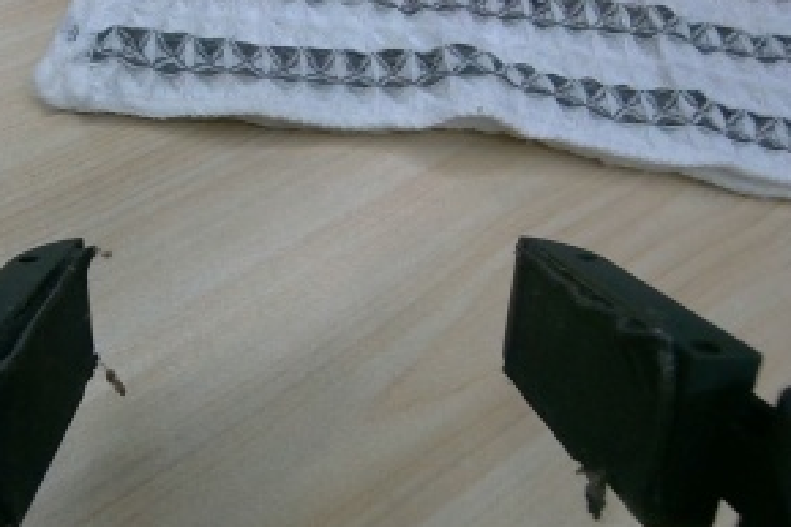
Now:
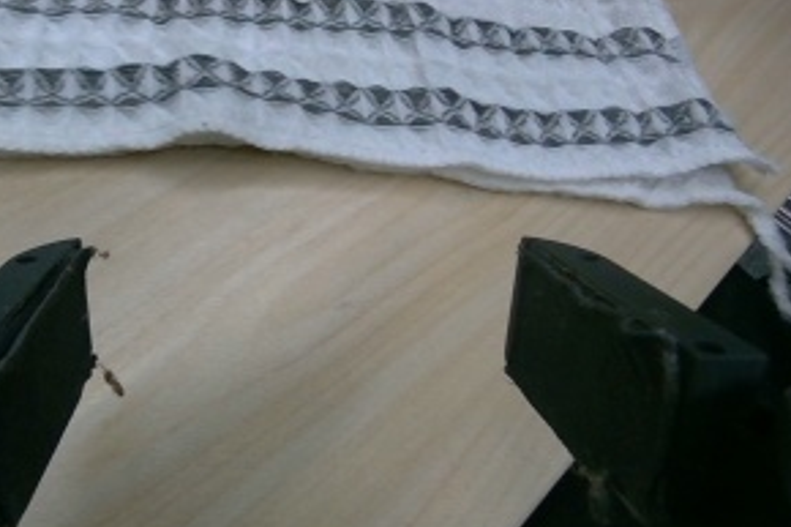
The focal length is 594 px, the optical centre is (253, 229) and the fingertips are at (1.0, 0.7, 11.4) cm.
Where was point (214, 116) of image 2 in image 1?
[484, 101]
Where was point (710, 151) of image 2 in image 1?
out of view
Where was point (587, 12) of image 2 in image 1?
out of view
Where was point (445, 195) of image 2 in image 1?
[692, 195]
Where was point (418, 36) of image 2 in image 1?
[661, 39]
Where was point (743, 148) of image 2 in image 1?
out of view
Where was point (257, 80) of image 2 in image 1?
[512, 72]
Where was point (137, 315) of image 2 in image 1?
[405, 287]
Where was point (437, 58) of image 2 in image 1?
[681, 61]
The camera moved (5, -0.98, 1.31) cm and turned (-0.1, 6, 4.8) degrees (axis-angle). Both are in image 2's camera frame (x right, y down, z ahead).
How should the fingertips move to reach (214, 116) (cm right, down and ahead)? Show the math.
Same point in image 1: (484, 101)
Lens distortion: small
Corrected for the turn = (484, 101) rotated by (0.1, -6, -4.8) degrees = (404, 88)
Shift in x = 404 - 214 = 190 px
Pixels from centre = 404 - 253 = 151 px
Depth = (focal length * move right - pixels from centre * move ahead) / shift = (594 * 5 - 151 * 1.31) / 190 = (2970 - 197.81) / 190 = 2772.19 / 190 = 14.6 cm
Right of the camera = (x - centre x) * depth / focal length = (214 - 253) * 14.6 / 594 = -1.0 cm
Down from the camera = (y - centre y) * depth / focal length = (116 - 229) * 14.6 / 594 = -2.8 cm
Offset = (right, down, depth) - fingertips = (-1.0, -2.8, 14.6) - (1.0, 0.7, 11.4) = (-2.0, -3.5, 3.2) cm
Would closing now pinch that exact spot? no
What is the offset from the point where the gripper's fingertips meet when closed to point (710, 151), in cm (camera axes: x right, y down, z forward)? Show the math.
Same point in image 1: out of view, so can't triangulate
Estimated depth ≈ 16.9 cm
Right of the camera = (x - centre x) * depth / focal length = (710 - 253) * 16.9 / 594 = 13.0 cm
Down from the camera = (y - centre y) * depth / focal length = (151 - 229) * 16.9 / 594 = -2.2 cm
Offset = (right, down, depth) - fingertips = (13.0, -2.2, 16.9) - (1.0, 0.7, 11.4) = (12.0, -2.9, 5.5) cm
Would closing now pinch that exact spot? no
